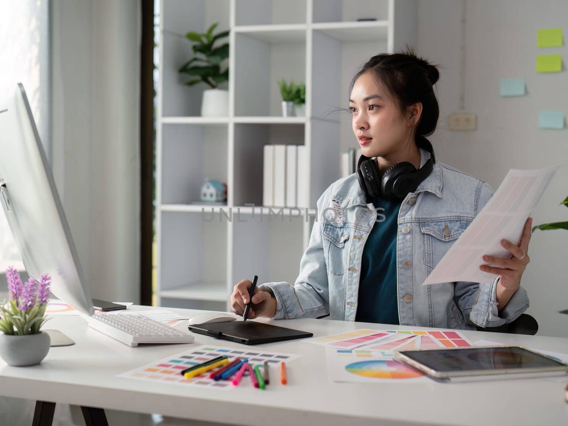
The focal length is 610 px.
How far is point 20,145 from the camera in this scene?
1.01 m

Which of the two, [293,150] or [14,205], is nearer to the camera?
[14,205]

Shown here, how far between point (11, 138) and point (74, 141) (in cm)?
183

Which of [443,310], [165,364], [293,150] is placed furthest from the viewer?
[293,150]

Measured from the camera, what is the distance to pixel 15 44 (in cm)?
240

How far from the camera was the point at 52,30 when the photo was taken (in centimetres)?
260

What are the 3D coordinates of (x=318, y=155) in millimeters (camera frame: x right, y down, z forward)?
(148, -246, 2588)

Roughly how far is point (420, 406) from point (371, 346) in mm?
338

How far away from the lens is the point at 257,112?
2814 mm

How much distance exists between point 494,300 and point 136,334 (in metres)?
0.81

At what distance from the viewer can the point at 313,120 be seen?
2524 millimetres

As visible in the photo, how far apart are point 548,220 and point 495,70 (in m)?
0.68

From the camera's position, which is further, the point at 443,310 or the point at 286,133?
the point at 286,133

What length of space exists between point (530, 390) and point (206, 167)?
2337 millimetres

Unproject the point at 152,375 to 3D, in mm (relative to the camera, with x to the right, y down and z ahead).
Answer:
(-205, 253, 955)

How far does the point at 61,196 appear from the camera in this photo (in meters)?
2.70

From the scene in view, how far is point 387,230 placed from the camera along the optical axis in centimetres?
167

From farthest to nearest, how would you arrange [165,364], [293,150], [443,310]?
[293,150] > [443,310] > [165,364]

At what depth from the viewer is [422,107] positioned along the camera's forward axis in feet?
5.76

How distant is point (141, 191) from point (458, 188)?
1822 mm

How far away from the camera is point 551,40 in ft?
8.33

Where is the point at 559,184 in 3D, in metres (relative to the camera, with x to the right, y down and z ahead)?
(1.17, -0.12, 2.56)

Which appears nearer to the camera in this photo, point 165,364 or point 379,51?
point 165,364
